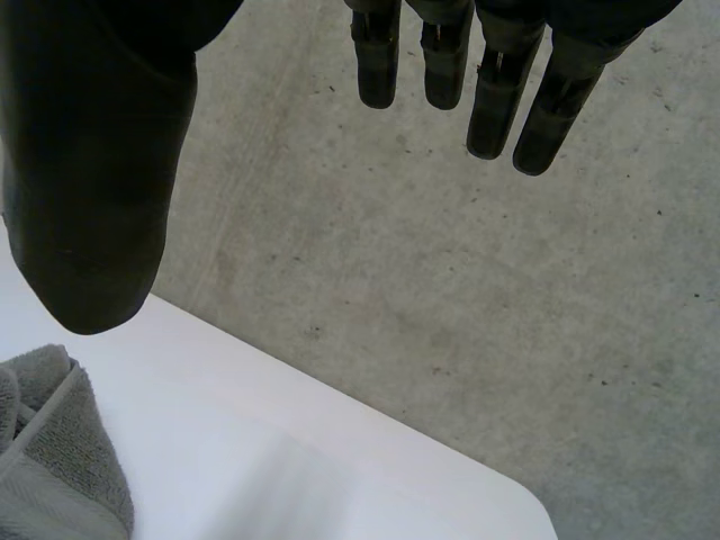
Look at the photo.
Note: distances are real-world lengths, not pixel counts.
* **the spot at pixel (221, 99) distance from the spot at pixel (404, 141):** 29.2 centimetres
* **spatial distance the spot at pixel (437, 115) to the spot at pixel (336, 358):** 40.7 centimetres
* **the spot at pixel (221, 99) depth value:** 68.6 centimetres
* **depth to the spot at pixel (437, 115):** 64.4 centimetres
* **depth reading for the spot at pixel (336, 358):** 72.6 centimetres
